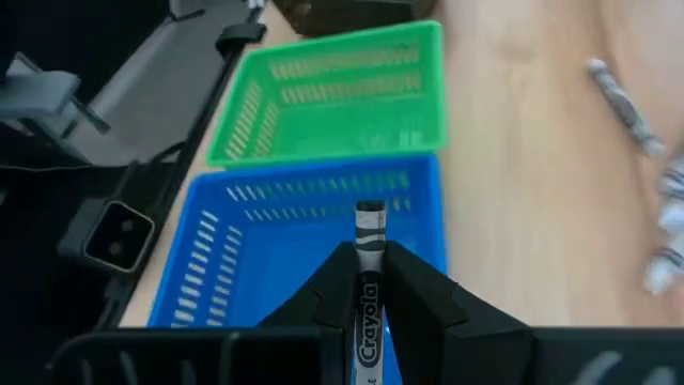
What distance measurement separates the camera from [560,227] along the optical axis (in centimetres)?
20.2

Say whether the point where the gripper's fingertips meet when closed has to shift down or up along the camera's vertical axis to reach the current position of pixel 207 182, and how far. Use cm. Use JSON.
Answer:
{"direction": "up", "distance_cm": 2.7}

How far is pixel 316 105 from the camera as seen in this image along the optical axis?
303mm

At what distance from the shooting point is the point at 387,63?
26.4 cm

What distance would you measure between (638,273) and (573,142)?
3.49 inches

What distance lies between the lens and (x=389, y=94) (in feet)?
0.933

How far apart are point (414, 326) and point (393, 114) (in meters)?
0.222

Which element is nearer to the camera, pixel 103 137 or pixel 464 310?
pixel 464 310

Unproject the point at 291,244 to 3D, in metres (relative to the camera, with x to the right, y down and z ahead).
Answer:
(-0.034, 0.034, 0.241)

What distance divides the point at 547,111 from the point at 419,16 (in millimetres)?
133

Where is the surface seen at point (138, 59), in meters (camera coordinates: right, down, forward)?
(-1.248, -0.840, 2.119)

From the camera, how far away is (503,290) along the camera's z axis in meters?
0.194

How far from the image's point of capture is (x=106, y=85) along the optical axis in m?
1.950

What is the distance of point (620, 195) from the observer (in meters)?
0.203

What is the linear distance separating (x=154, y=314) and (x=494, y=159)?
0.227 m

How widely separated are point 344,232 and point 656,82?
0.234 meters

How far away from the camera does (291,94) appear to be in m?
0.301

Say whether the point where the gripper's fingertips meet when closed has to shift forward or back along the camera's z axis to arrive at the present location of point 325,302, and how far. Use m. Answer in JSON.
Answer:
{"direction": "back", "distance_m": 0.043}

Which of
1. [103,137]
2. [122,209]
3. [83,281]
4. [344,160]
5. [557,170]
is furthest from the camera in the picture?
[103,137]

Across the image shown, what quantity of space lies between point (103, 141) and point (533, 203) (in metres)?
2.127

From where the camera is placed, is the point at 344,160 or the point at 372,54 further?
the point at 372,54

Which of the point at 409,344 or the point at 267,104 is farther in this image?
the point at 267,104

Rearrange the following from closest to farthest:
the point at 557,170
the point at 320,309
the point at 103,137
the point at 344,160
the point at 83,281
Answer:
the point at 320,309 < the point at 344,160 < the point at 557,170 < the point at 83,281 < the point at 103,137

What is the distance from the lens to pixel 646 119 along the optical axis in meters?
0.221

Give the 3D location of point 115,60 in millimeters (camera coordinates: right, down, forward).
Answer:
(-1299, -781, 1983)

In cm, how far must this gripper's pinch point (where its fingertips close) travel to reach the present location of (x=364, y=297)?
1.8

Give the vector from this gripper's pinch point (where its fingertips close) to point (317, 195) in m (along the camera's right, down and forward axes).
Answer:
(-0.025, -0.019, 0.111)
